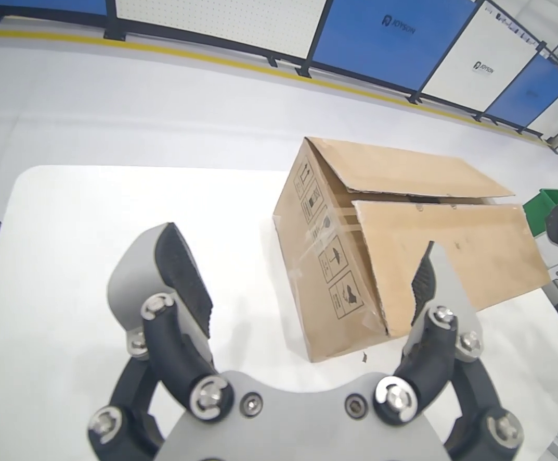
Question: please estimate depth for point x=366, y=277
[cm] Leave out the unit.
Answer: 21

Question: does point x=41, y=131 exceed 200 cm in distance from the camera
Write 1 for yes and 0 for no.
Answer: 0

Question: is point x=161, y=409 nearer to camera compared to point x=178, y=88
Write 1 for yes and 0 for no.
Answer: 1

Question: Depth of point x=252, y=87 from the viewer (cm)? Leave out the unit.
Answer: 192

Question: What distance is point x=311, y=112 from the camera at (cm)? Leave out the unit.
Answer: 195

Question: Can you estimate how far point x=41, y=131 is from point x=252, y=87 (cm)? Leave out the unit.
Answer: 133

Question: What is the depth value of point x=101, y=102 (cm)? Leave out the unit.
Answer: 138

